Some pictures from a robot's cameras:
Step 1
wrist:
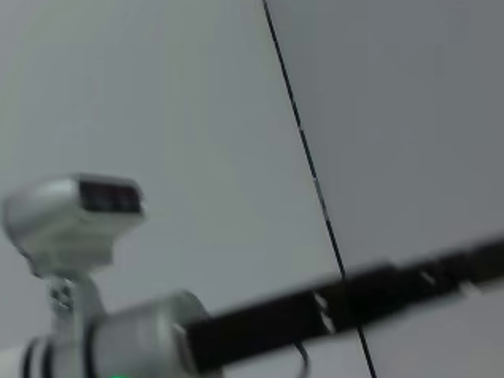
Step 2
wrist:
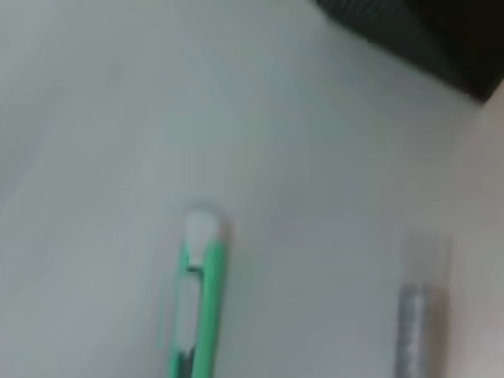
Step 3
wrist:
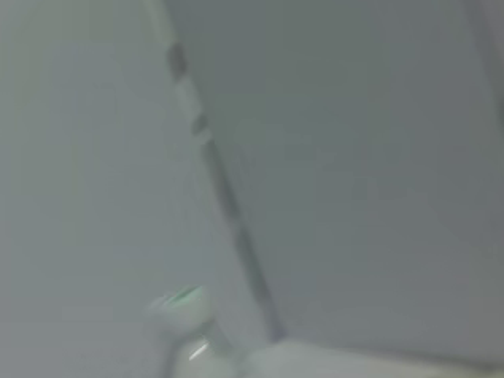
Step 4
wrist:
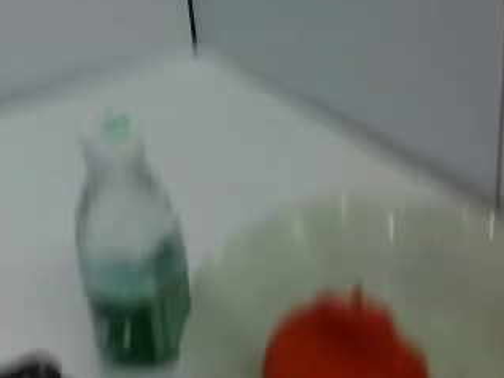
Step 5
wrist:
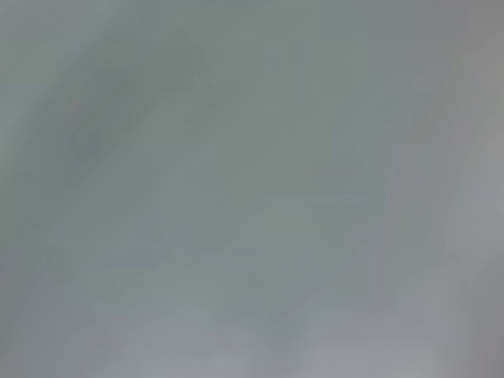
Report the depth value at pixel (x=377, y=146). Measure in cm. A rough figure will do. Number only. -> 26
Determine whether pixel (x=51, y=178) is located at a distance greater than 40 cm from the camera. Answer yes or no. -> No.
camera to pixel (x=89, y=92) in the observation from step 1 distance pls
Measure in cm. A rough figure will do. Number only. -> 92
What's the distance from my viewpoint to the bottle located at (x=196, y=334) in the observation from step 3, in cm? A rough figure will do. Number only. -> 52
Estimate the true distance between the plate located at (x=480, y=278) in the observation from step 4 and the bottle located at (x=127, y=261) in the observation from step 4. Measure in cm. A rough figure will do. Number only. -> 22
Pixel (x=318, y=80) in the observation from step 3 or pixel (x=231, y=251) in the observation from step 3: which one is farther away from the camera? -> pixel (x=231, y=251) in the observation from step 3
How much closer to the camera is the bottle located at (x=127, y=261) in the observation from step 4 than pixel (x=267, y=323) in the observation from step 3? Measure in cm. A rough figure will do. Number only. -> 52
